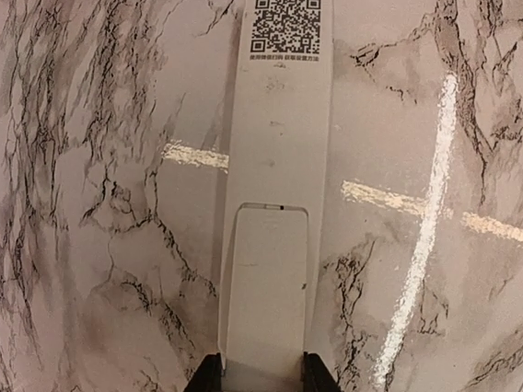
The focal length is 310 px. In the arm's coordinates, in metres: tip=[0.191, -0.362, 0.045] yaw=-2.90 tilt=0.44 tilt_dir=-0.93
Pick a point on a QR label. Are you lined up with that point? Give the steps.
QR label: pixel (286, 25)
Spot straight below the gripper: (262, 368)
Gap right in the picture ~ 0.010 m
Gap up in the picture ~ 0.120 m
Picture right, in the arm's axes = (cos(yaw), sin(yaw)) = (cos(-2.90), sin(-2.90)) = (-0.971, -0.239)
Picture up, in the arm's axes = (-sin(yaw), cos(yaw)) = (0.239, -0.971)
Move = gap right * picture right + gap up * picture up = 0.010 * (-0.971, -0.239) + 0.120 * (0.239, -0.971) = (0.019, -0.119) m
New position = tip + move = (0.191, -0.362) + (0.019, -0.119) = (0.210, -0.481) m
Length of the move = sqrt(0.019**2 + (-0.119)**2) = 0.121 m
Lined up (within 0.02 m)? 0.121 >= 0.02, so no
